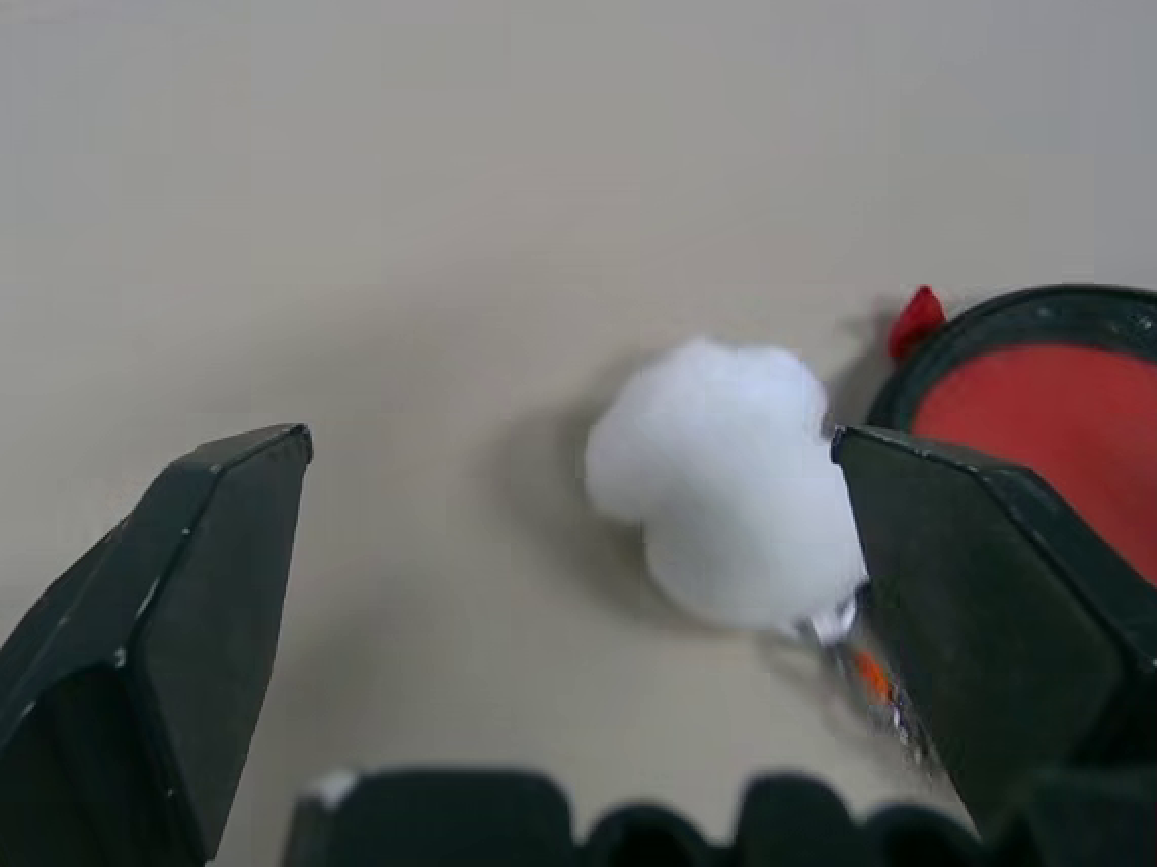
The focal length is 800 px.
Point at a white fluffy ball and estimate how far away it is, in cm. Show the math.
Pixel: (724, 473)
Edges: (683, 345), (748, 630)
Size in the image = √((748 − 683)² + (630 − 345)²) = 292 px
Physical size ≈ 6.7 cm
Depth = focal length × physical size ÷ size in the image = 800 × 6.7 ÷ 292 = 18.4 cm
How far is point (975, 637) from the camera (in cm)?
7.3
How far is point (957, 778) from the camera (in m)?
0.074
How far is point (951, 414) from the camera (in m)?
0.213
